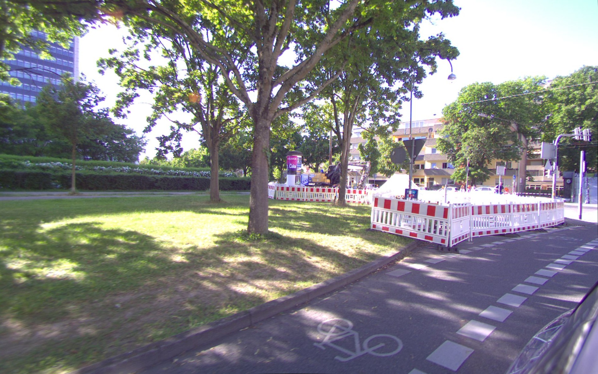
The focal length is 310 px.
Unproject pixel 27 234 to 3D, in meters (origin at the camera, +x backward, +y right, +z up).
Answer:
(-7.15, -6.18, -1.13)

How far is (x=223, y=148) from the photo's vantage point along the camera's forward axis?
21748mm

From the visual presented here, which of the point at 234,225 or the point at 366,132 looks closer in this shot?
the point at 234,225

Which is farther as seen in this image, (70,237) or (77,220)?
(77,220)

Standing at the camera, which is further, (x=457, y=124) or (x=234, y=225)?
(x=457, y=124)

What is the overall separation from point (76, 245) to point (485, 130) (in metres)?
50.3

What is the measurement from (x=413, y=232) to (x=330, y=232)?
84.2 inches

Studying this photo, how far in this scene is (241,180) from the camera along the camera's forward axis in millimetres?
33944

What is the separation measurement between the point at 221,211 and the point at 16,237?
22.1 ft

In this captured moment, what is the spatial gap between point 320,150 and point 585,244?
99.1 ft

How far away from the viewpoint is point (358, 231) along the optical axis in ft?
28.3

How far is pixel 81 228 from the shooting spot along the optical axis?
7.97 m

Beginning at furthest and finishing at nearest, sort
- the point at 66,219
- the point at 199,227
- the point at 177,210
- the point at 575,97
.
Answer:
the point at 575,97, the point at 177,210, the point at 66,219, the point at 199,227

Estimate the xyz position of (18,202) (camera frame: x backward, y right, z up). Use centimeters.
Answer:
(-1359, -1216, -82)

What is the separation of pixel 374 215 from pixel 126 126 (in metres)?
42.3

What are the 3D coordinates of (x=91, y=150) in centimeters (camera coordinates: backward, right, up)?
(-3434, -2264, 357)

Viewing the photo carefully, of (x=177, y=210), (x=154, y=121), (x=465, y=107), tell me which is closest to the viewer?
(x=177, y=210)

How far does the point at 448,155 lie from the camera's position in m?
55.7

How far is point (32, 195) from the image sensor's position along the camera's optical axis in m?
17.3

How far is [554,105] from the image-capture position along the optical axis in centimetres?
5945

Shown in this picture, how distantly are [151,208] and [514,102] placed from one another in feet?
168

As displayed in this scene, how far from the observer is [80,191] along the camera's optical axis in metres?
22.1

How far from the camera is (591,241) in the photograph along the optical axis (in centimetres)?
867
